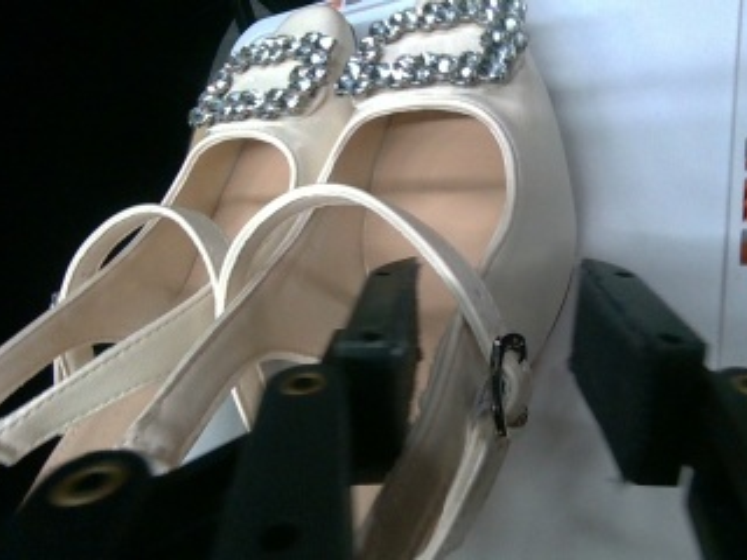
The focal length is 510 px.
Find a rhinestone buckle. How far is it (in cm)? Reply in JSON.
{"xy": [484, 66], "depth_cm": 14.4}
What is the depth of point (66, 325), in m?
0.161
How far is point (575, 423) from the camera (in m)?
0.141
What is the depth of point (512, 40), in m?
0.149
